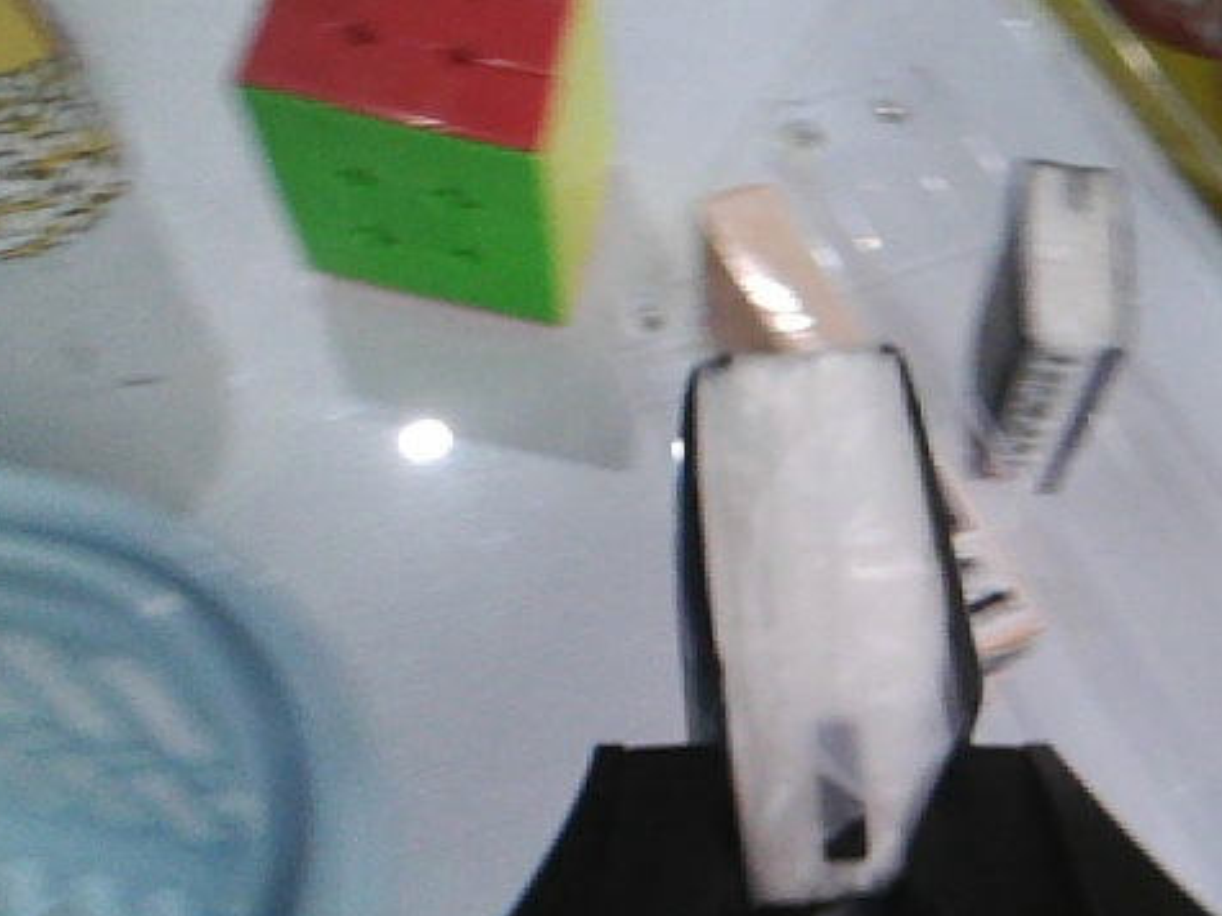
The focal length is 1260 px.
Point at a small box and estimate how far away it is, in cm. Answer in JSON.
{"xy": [425, 68], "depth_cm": 37.0}
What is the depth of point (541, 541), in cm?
41.0
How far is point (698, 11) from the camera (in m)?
0.517
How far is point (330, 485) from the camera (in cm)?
40.8
